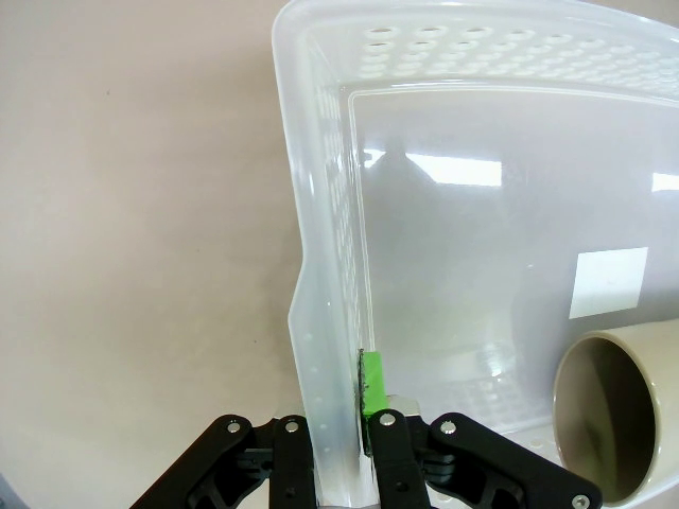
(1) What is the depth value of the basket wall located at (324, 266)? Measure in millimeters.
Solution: 93
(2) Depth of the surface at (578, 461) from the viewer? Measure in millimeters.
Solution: 163
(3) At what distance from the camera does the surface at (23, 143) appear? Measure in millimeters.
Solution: 159
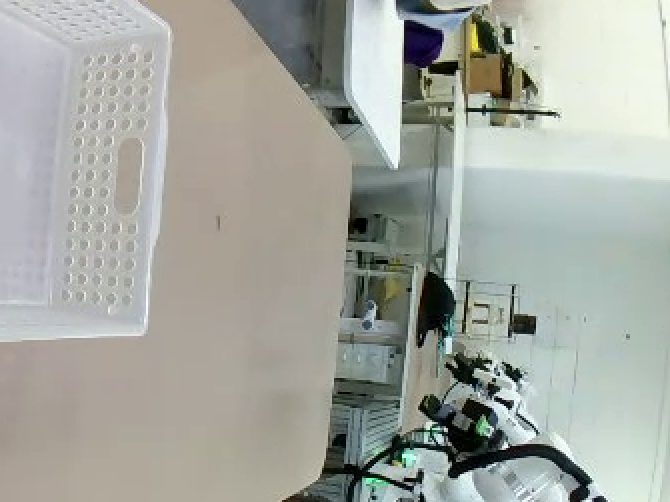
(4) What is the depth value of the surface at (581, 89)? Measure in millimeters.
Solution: 3969
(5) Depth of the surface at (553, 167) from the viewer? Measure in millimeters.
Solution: 3897
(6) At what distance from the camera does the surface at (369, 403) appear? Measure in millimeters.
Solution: 3110
